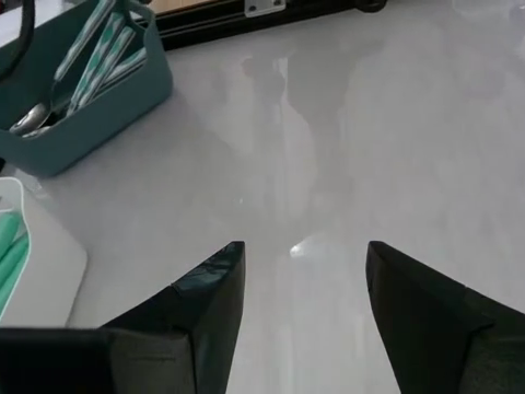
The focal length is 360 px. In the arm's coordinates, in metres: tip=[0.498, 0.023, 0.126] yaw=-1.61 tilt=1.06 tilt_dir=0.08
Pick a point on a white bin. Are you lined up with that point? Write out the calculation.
White bin: at (41, 302)
Spot straight below the gripper: (337, 368)
Offset right in the image: about -0.184 m
Offset up in the image: about 0.041 m
Image right, in the arm's axes = (cos(yaw), sin(yaw)) = (cos(-1.61), sin(-1.61)) = (-0.039, -0.999)
Image up, in the arm's axes = (-sin(yaw), cos(yaw)) = (0.999, -0.039)
Move = offset right * image right + offset up * image up = -0.184 * (-0.039, -0.999) + 0.041 * (0.999, -0.039) = (0.048, 0.182) m
New position = tip + move = (0.498, 0.023) + (0.048, 0.182) = (0.546, 0.205) m
Distance to move = sqrt(0.048^2 + 0.182^2) = 0.188 m
Lined up (within 0.02 m)? 0.188 >= 0.02, so no
